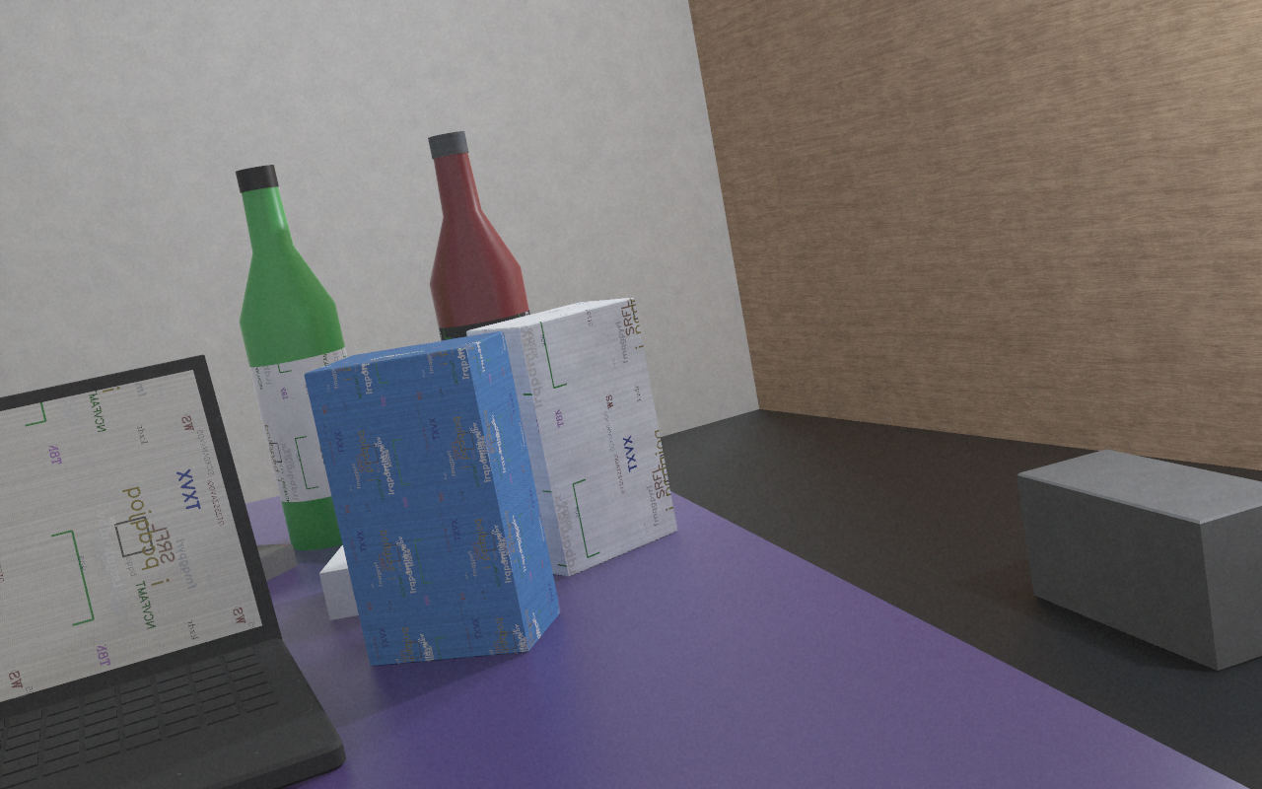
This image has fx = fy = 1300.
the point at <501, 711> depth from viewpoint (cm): 62.2
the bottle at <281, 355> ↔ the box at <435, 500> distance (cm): 36.3
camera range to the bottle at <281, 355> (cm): 100.5
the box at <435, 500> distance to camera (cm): 69.3
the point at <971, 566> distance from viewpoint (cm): 290.6
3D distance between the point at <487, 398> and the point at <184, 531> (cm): 22.1
